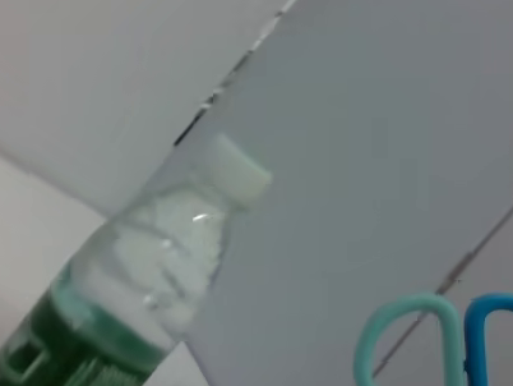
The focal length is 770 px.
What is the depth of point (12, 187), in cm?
70.3
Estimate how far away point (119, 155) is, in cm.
81.5
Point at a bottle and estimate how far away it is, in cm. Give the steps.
Position in the image: (123, 302)
Edge pixels: (57, 278), (158, 362)
Span in the image = sqrt((158 - 57)^2 + (362 - 278)^2) = 131 px
Real span ≈ 5.6 cm
Distance from the camera = focal length * real span / span in the image = 770 * 5.6 / 131 = 32.9 cm
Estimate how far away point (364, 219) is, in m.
0.598
